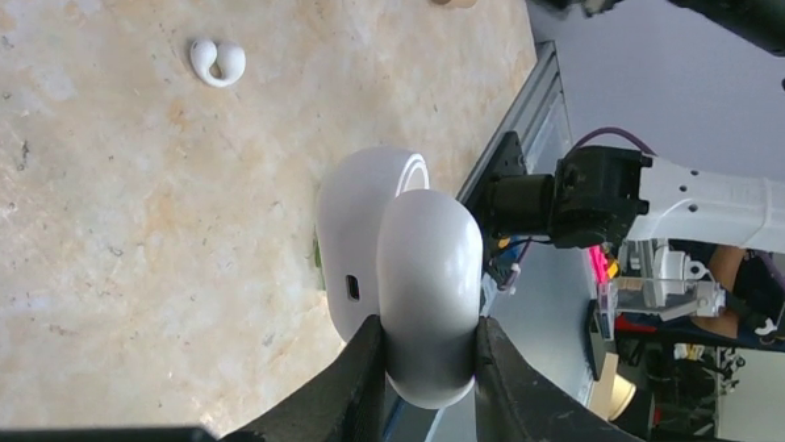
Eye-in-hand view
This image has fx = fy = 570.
Q1. Tell me the width of the white earbud in the real world. Use millimetres. Return JSON.
A1. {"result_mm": 26}

Q2. Along the viewing direction, how far away is the white earbud? Use millimetres. Return JSON.
A2. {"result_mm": 283}

